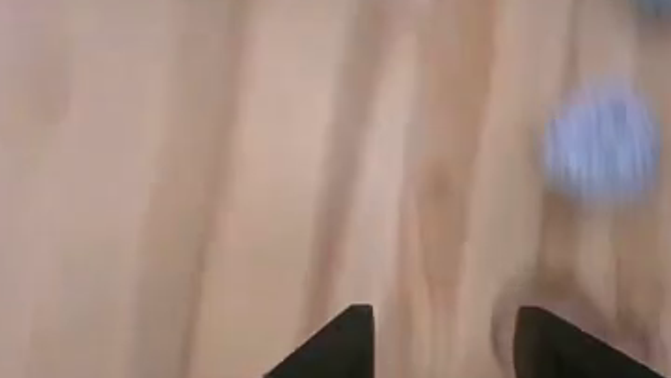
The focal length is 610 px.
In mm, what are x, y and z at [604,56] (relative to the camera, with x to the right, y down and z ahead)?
(169, -83, 368)

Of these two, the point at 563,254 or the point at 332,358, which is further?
the point at 563,254

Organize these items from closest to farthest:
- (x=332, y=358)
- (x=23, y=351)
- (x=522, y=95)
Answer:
(x=332, y=358) < (x=23, y=351) < (x=522, y=95)

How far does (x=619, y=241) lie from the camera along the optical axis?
14.23 inches

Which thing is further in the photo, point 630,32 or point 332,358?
point 630,32

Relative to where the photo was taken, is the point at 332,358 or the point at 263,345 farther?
the point at 263,345

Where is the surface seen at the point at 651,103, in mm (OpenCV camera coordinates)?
(201, -55, 370)

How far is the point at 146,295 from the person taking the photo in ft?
1.045

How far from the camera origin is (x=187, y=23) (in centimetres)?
33.3

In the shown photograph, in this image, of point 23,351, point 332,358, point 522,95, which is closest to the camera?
point 332,358

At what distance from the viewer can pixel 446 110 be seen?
352mm

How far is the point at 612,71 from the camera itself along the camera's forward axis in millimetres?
368

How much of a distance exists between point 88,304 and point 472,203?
214 millimetres

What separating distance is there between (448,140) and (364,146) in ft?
0.165

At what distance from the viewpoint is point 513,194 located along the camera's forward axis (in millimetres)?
354

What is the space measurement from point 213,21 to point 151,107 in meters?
0.057

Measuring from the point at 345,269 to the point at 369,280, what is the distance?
15mm

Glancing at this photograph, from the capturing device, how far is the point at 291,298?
331mm

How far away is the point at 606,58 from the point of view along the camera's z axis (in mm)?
368

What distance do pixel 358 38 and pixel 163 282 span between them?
170 millimetres

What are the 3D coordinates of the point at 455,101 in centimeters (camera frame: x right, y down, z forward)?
(7.1, -5.1, 35.3)

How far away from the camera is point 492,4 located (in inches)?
14.19
